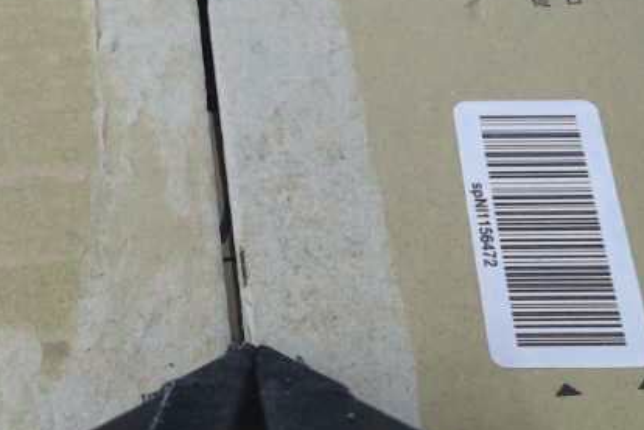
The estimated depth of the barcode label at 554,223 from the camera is 18.2 cm.
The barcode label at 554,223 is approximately 2.9 cm in width.
